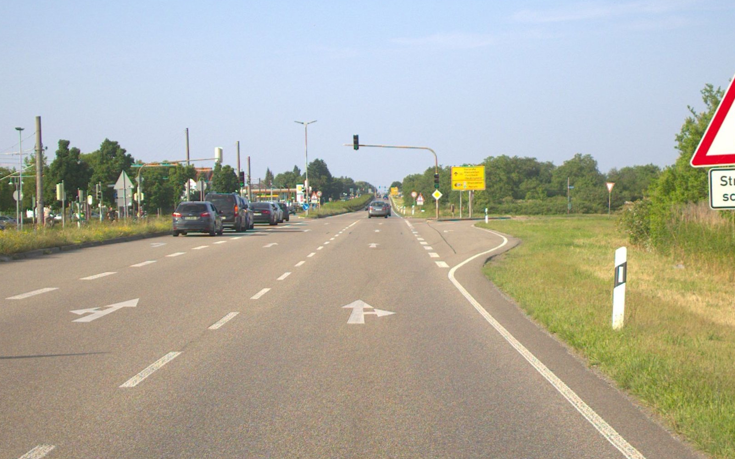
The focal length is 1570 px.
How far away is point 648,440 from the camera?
32.8 ft

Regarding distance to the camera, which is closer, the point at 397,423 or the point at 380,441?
the point at 380,441

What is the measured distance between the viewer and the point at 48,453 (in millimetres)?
9208

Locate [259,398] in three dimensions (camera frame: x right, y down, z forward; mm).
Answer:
(-818, 1275, 11893)

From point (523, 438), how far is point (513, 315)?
35.5ft

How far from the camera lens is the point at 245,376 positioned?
1333cm

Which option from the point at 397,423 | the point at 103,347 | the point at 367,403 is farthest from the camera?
the point at 103,347

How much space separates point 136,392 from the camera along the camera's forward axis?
12122 millimetres

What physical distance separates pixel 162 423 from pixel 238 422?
508 millimetres

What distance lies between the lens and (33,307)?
21699 millimetres

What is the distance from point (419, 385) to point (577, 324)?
206 inches

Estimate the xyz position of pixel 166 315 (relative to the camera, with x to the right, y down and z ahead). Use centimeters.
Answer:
(-261, 111, 2032)

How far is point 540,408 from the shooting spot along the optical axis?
11.5 meters

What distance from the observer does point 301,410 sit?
36.6ft

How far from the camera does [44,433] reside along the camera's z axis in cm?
1009

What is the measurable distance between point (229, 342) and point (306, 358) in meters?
1.70

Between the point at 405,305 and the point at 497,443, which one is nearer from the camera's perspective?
the point at 497,443

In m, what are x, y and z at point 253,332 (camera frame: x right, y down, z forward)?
(-1.29, 1.16, 17.85)

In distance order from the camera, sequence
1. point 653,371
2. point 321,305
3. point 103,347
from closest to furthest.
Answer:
point 653,371
point 103,347
point 321,305

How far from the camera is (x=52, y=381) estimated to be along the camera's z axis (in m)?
12.8

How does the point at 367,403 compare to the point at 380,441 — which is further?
the point at 367,403

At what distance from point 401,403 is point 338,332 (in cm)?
607

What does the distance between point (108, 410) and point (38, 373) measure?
2.60 metres
